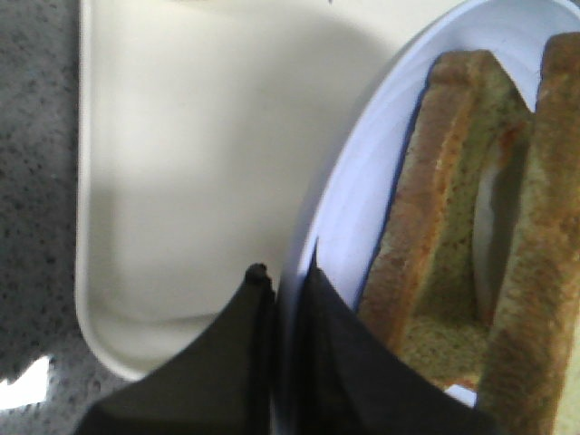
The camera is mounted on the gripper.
The distance from the camera to the spot at pixel <222, 339> is 3.3 inches.
Measured from the camera, the closer of the spot at pixel <82, 158> and the spot at pixel <203, 120> is the spot at pixel <82, 158>.
Comparing how far the spot at pixel <559, 25> and the spot at pixel <440, 231> are from the camera, the nearer is the spot at pixel <440, 231>.
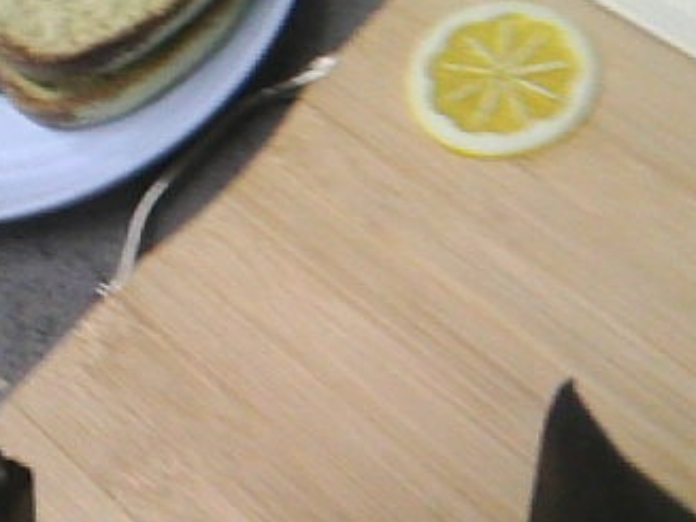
The distance from the camera to the spot at pixel <216, 43> is 14.2 inches.
Measured from the camera, the closer of the spot at pixel <569, 501> and the spot at pixel <365, 177> is the spot at pixel <569, 501>.
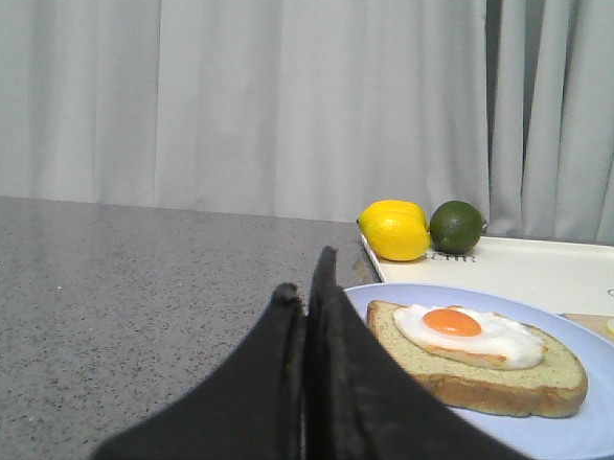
The distance from the camera to the spot at pixel <328, 236> is 28.2 inches.
Measured from the camera, the closer of the spot at pixel <362, 125> and the spot at pixel <390, 420> is the spot at pixel <390, 420>.
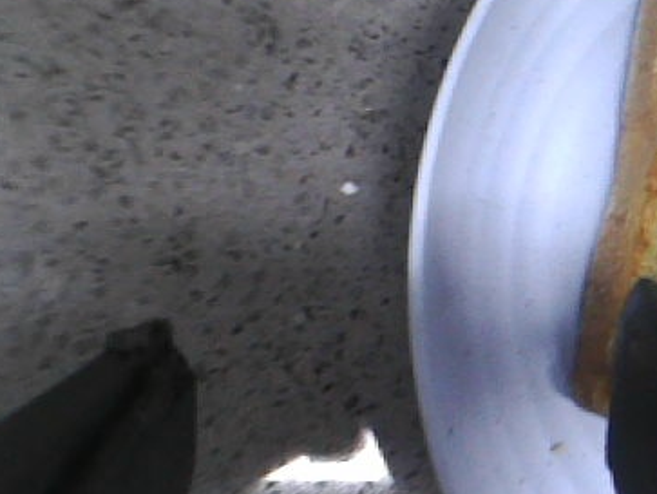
The distance from the camera to the spot at pixel <228, 154> is 7.6 inches.
